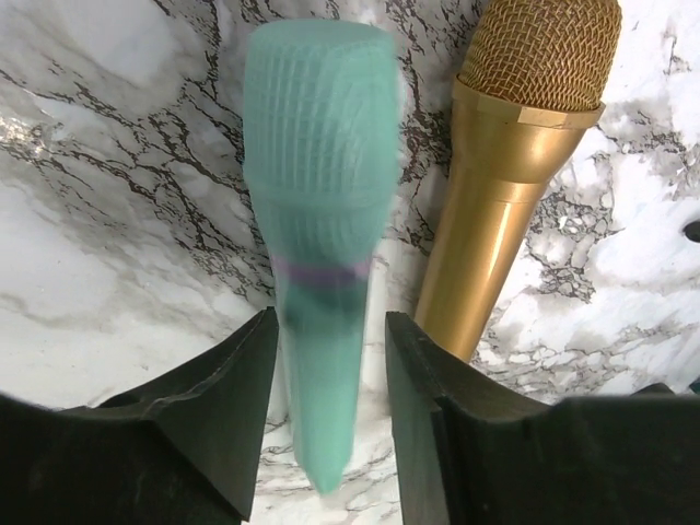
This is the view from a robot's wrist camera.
The 3D distance between the surface at (x=125, y=41) and the surface at (x=187, y=37) comes to 1.6 centimeters.
Looking through the camera, the surface at (x=353, y=131) is about 10.6 centimeters away.
Depth comparison of the surface at (x=667, y=307) and the surface at (x=498, y=342): the farther is the surface at (x=667, y=307).
Relative to the camera, the surface at (x=125, y=41) sits at a depth of 11.3 centimeters.
